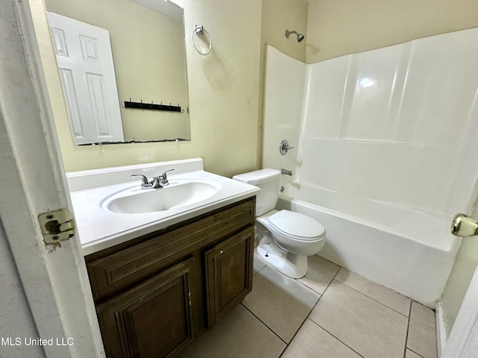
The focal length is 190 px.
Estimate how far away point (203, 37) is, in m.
1.15
